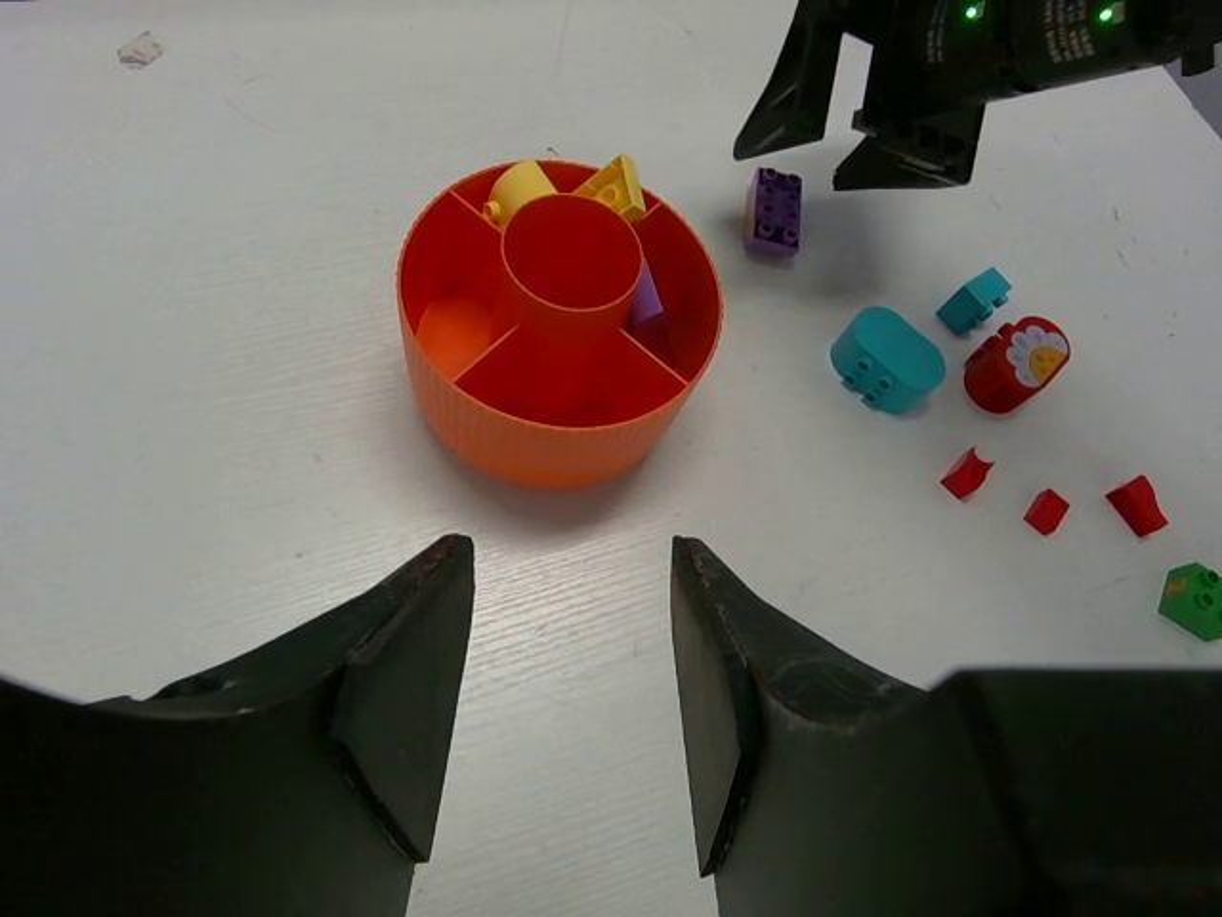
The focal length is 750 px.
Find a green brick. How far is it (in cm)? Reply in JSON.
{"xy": [1194, 598], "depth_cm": 42.5}
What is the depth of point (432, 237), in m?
0.359
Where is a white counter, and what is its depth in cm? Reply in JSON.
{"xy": [230, 230], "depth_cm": 43.2}
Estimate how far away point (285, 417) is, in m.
0.393
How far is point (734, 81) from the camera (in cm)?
55.8
